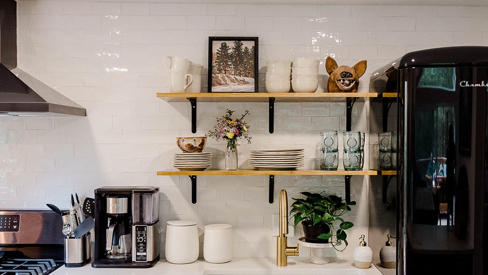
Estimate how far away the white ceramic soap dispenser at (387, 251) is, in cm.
245.5
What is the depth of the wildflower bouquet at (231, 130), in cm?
258.6
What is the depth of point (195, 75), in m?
2.60
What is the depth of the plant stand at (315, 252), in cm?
266.2
